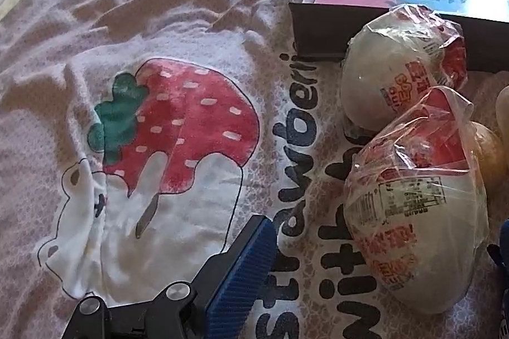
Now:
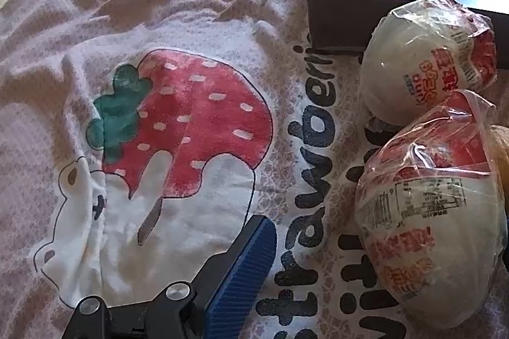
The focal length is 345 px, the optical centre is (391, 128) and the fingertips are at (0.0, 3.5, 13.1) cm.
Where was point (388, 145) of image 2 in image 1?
[371, 145]
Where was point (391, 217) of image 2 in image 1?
[377, 215]
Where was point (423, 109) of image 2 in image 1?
[401, 113]
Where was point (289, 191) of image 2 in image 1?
[273, 186]
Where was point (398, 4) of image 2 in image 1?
[376, 14]
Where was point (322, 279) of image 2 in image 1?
[303, 266]
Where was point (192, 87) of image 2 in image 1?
[185, 93]
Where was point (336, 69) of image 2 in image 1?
[319, 75]
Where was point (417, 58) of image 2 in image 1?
[392, 72]
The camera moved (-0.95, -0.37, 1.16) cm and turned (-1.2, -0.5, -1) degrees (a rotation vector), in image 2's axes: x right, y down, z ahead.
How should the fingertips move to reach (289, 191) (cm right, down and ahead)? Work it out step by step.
Same point in image 1: (273, 186)
Lens distortion: small
With the camera's turn undone = (273, 186) rotated by (1.2, 0.5, 1) degrees = (276, 176)
Disparity in y = 176 − 191 = -15 px
Pixels from centre = 176 − 128 = 48 px
Depth = (focal length × move down − pixels from centre × move ahead) ÷ disparity = (345 × (-0.37) − 48 × 1.16) ÷ (-15) = (-127.65 − 55.68) ÷ (-15) = -183.33 ÷ (-15) = 12.2 cm
Right of the camera ≈ -3.8 cm
Down from the camera ≈ 2.4 cm
From the fingertips = (right, down, depth) − fingertips = (-3.8, 2.4, 12.2) − (0.0, 3.5, 13.1) = (-3.8, -1.1, -0.9) cm
If I closed now, would that point be between the fingertips? maybe
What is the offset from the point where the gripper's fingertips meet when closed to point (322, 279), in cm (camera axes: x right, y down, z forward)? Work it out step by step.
Same point in image 1: (303, 266)
Lens distortion: large, but it has little effect on this depth
With the camera's turn undone = (303, 266) rotated by (1.2, 0.5, 1) degrees = (305, 256)
Disparity in y = 256 − 279 = -23 px
Pixels from centre = 256 − 128 = 128 px
Depth = (focal length × move down − pixels from centre × move ahead) ÷ disparity = (345 × (-0.37) − 128 × 1.16) ÷ (-23) = (-127.65 − 148.48) ÷ (-23) = -276.13 ÷ (-23) = 12.0 cm
Right of the camera ≈ -2.6 cm
Down from the camera ≈ 5.7 cm
From the fingertips = (right, down, depth) − fingertips = (-2.6, 5.7, 12.0) − (0.0, 3.5, 13.1) = (-2.6, 2.2, -1.1) cm
If I closed now, would that point be between the fingertips? no
